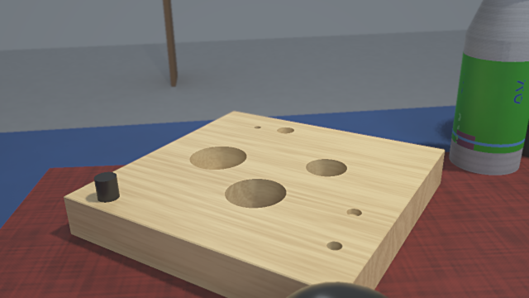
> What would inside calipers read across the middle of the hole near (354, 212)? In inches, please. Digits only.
0.3
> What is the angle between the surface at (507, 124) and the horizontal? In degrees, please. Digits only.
90
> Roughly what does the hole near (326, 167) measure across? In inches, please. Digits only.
0.9
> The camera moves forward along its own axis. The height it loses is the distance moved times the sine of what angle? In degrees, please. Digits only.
23
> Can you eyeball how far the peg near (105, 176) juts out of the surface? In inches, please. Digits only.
0.5
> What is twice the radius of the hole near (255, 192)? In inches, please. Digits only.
1.2
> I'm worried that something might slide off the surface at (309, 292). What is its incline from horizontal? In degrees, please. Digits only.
28
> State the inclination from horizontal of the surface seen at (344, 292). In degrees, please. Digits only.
11
